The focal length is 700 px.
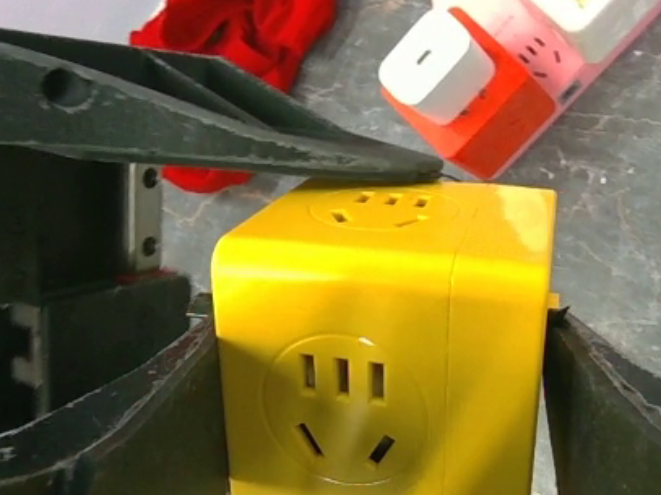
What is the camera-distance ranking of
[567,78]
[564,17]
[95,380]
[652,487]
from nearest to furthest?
[652,487]
[95,380]
[564,17]
[567,78]

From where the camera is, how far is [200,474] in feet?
0.380

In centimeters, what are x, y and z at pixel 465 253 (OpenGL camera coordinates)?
(2.3, -0.1, -11.7)

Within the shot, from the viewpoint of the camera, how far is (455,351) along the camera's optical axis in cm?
11.6

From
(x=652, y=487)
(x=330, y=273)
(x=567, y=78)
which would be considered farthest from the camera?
(x=567, y=78)

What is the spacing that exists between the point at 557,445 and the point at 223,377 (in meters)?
0.063

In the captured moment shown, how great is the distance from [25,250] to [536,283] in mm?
119

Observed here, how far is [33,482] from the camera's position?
2.57 inches

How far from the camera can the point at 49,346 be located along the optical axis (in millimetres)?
178

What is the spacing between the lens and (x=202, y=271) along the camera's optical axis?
0.568 metres

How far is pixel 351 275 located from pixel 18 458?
0.057 m

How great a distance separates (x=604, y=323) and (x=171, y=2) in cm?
36.9

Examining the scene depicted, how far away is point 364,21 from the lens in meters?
0.523

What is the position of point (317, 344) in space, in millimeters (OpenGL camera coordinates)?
(-2, -17, -122)

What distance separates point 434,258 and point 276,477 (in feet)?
0.170

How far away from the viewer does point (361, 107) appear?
50.4 centimetres

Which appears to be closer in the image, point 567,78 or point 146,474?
point 146,474

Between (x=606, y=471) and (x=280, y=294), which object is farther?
(x=280, y=294)

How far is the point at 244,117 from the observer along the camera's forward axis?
16.7cm

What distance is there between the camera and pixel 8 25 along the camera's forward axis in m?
0.710

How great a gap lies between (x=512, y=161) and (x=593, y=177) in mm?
48

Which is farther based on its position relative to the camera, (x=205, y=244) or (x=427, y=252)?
(x=205, y=244)

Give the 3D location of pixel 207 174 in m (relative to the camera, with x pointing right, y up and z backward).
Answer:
(-0.089, 0.054, -0.531)
